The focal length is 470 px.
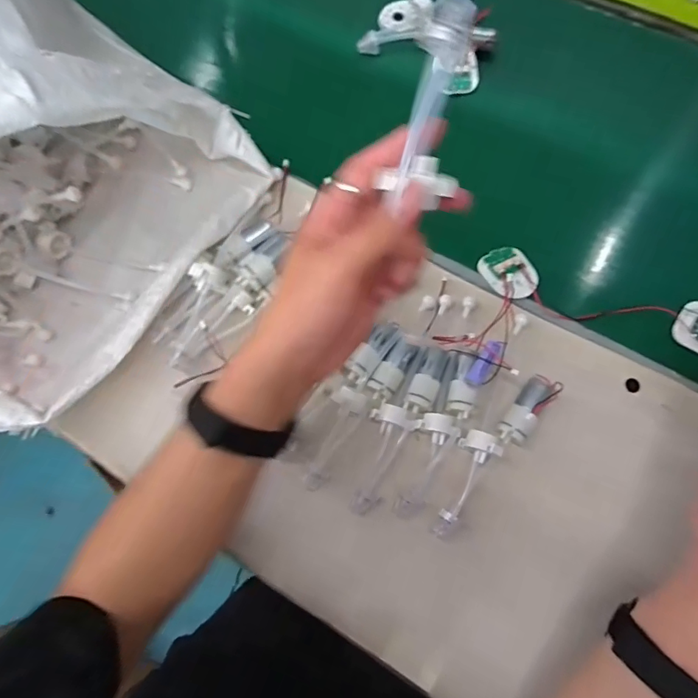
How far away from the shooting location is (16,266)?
19.67 inches

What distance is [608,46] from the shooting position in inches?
22.46

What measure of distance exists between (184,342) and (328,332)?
227mm

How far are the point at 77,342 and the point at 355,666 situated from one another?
0.44 metres

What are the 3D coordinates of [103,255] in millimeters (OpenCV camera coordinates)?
(-266, -101, 527)

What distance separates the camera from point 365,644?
1.264 ft

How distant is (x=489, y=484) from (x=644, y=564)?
0.13 meters

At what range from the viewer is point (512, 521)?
1.284 ft

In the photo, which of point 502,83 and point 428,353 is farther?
point 502,83

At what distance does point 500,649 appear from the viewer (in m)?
0.36

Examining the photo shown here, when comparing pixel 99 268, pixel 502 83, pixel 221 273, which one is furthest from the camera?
pixel 502 83

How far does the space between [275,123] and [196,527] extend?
659 mm

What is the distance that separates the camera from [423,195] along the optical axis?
0.817 ft

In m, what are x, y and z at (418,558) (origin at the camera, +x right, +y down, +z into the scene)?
(0.059, 0.177, 0.392)

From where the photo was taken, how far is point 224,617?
1.772 feet

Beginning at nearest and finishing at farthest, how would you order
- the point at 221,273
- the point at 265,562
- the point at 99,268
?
the point at 265,562
the point at 221,273
the point at 99,268

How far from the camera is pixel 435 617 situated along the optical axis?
37.9cm

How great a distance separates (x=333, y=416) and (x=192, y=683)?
1.027ft

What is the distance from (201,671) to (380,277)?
464 mm

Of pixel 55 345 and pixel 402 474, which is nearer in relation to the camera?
pixel 402 474

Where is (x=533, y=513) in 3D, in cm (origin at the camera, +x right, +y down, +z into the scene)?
(15.8, 14.0, 39.1)

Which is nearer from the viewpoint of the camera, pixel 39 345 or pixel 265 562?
pixel 265 562

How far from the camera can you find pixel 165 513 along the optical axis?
312 mm
